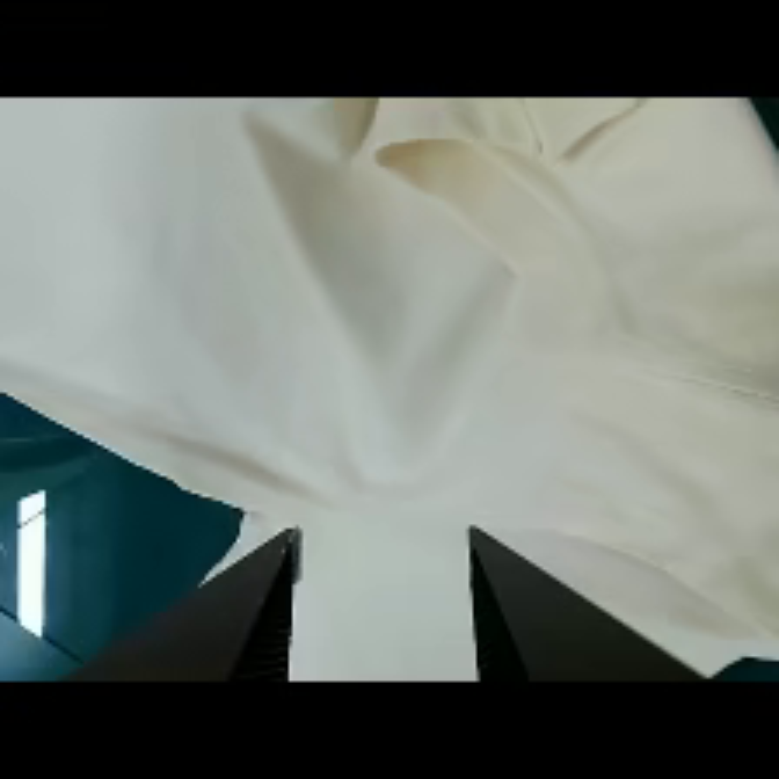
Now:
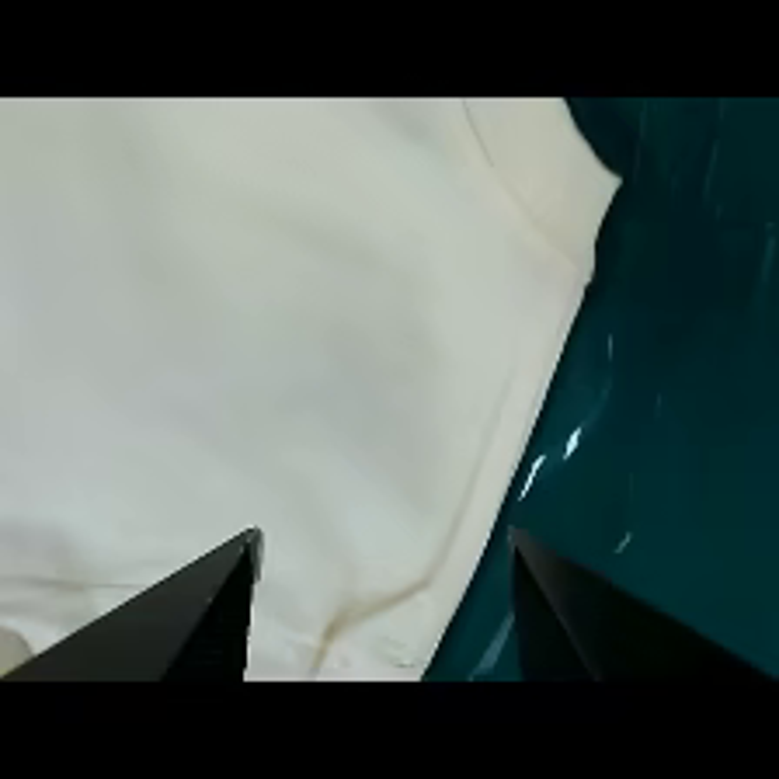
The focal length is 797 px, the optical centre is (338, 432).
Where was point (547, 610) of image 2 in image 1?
on the gripper
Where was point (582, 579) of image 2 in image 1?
on the gripper
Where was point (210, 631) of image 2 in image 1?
on the gripper
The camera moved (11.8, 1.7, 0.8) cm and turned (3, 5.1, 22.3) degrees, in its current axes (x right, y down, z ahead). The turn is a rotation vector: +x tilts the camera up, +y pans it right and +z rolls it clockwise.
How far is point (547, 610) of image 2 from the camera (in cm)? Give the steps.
In image 1: it moves with the camera, so can't triangulate
Depth ≈ 14.6 cm
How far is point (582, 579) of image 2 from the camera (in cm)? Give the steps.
In image 1: it moves with the camera, so can't triangulate
Depth ≈ 14.3 cm
